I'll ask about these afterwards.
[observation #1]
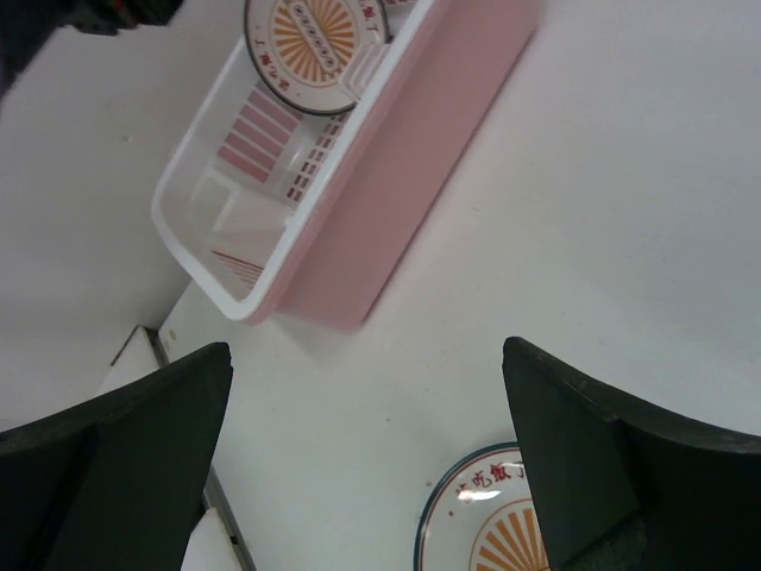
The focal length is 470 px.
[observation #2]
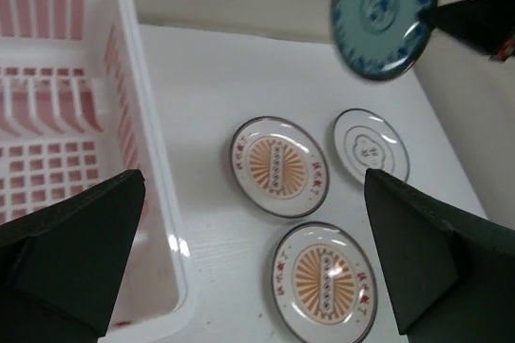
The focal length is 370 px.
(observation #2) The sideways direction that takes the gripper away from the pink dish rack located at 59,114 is right.
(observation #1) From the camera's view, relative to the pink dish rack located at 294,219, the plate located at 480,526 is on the right.
